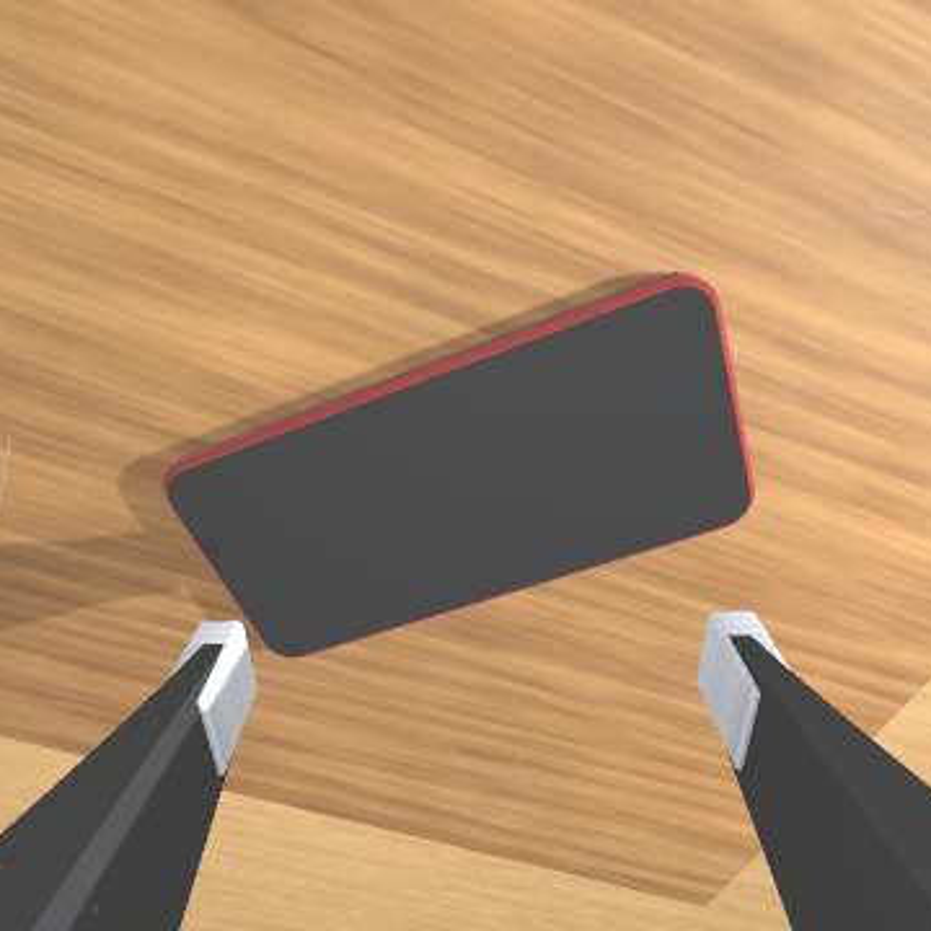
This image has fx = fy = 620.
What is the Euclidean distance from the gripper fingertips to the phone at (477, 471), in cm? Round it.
6 cm.
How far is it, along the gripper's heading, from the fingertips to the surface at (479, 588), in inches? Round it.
2 in.
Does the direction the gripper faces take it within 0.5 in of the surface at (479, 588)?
Nope.
